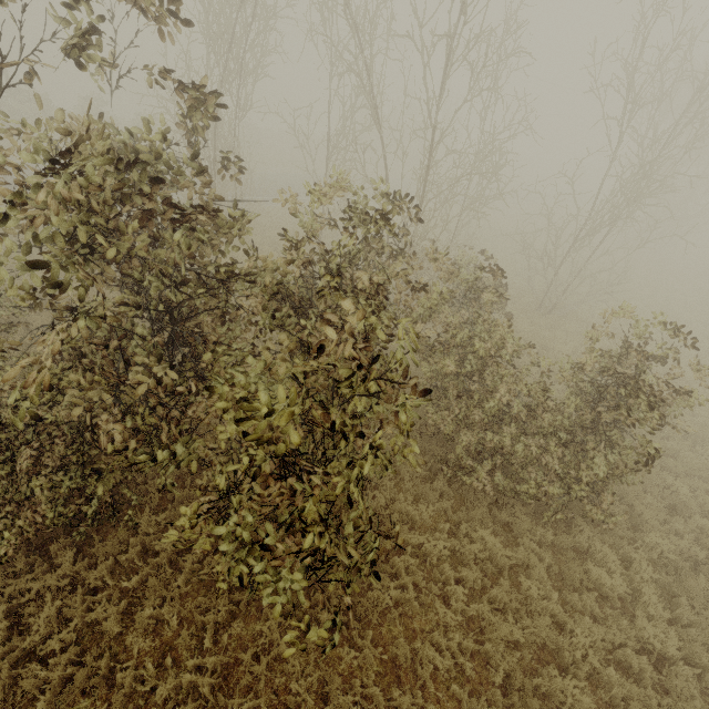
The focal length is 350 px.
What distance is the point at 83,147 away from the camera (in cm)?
329

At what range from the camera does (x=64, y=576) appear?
615 cm

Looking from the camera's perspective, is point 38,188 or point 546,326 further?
point 546,326

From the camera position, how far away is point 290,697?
17.0ft

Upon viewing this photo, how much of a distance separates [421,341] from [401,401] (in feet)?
18.3

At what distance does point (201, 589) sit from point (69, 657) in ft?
6.11

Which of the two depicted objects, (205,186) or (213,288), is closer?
(205,186)

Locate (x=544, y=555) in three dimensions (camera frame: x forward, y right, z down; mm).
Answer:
(7535, 4038, 4274)

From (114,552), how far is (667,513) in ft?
41.4

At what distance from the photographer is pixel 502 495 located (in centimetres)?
866

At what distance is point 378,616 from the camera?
21.2 feet

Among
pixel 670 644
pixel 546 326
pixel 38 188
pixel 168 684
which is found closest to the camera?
pixel 38 188

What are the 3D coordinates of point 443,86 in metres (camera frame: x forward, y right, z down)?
(9.20, 2.32, -6.95)

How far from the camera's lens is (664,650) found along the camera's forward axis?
21.1 ft

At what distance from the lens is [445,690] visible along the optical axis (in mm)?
5797

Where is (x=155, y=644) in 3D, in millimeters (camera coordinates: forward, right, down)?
(5711, -3203, 4667)

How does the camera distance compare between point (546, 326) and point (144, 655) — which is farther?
point (546, 326)

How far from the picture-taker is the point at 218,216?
5.13 metres

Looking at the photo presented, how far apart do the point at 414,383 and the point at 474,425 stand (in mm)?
5945

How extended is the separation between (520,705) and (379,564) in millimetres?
2924

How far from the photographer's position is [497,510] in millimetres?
8531

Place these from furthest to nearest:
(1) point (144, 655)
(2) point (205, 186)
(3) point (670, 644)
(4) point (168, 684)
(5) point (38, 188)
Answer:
1. (3) point (670, 644)
2. (1) point (144, 655)
3. (4) point (168, 684)
4. (2) point (205, 186)
5. (5) point (38, 188)
